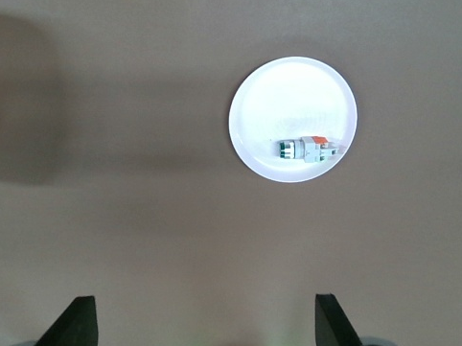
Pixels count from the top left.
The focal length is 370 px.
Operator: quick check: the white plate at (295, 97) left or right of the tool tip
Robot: Right
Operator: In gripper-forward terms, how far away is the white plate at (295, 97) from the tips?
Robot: Approximately 39.1 cm
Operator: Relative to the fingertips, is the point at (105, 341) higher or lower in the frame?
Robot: Lower
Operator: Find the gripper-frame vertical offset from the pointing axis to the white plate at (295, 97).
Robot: Up 11.4 cm
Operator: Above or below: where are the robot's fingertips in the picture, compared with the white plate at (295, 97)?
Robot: Below
